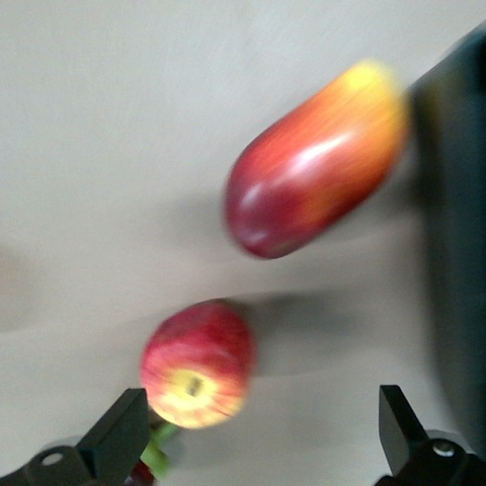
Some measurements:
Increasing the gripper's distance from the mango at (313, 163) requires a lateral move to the left.
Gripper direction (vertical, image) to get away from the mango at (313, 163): down.
